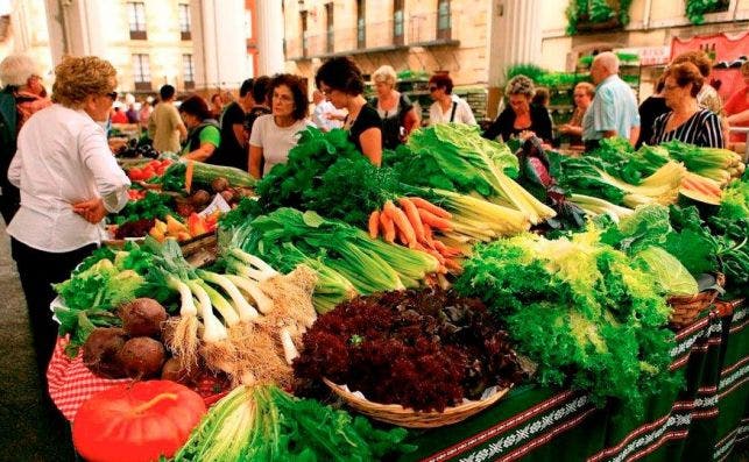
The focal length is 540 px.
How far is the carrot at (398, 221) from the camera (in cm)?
241.8
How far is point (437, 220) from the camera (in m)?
2.50
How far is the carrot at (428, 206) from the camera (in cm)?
257.2
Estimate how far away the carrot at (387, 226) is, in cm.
241.8
